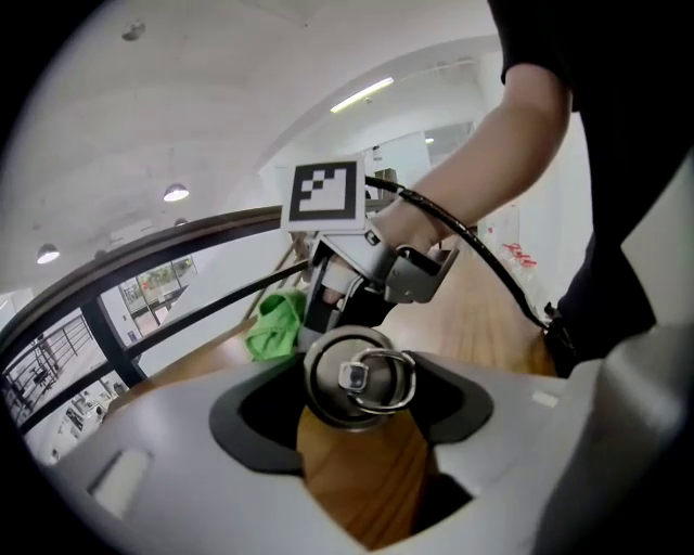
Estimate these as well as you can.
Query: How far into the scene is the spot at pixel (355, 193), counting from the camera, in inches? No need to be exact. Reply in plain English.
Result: The estimated depth of the spot at pixel (355, 193) from the camera is 4in.
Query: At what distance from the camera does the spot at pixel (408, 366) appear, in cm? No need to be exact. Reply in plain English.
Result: The camera is separated from the spot at pixel (408, 366) by 9cm.
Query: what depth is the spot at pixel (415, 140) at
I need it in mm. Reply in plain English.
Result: Relative to the camera, the spot at pixel (415, 140) sits at a depth of 2352mm.
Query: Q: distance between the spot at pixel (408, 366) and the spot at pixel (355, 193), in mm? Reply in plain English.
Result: The distance separating the spot at pixel (408, 366) and the spot at pixel (355, 193) is roughly 121mm.
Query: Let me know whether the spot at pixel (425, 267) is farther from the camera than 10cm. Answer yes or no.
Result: Yes.
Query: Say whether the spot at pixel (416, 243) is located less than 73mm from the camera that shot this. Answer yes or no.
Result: No.
